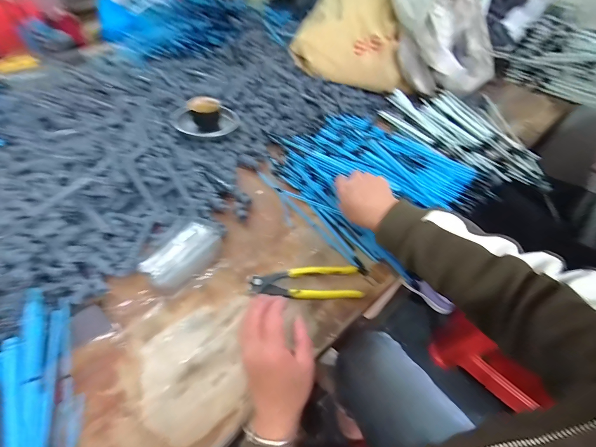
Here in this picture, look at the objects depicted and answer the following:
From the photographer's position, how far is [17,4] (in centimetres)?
102.3

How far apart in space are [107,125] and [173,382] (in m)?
0.508

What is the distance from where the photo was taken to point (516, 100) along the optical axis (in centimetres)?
78.9

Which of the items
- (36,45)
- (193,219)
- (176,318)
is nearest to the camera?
(176,318)

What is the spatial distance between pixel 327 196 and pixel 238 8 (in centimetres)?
86.5

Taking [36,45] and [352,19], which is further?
[36,45]

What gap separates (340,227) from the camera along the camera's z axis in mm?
496

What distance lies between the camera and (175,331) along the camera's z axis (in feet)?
1.255

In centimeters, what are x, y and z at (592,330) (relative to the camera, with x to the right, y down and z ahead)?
(23.2, 8.4, 22.7)

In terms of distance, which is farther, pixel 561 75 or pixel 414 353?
pixel 414 353

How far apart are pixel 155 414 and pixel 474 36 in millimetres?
1079

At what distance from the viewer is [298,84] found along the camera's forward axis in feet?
2.369

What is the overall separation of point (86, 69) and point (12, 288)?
60.5 cm

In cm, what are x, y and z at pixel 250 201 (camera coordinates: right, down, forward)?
(-8.8, -4.1, 52.6)

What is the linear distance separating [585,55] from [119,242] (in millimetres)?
1245

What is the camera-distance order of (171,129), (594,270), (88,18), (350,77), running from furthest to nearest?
1. (88,18)
2. (350,77)
3. (171,129)
4. (594,270)

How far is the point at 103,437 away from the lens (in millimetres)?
310

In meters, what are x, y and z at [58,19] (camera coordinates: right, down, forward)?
(-1.035, -0.881, 1.242)

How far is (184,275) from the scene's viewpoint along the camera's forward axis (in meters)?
0.427

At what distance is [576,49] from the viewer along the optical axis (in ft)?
2.678

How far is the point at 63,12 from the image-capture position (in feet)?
4.162

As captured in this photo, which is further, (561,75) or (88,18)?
(88,18)

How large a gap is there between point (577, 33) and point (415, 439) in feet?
3.893
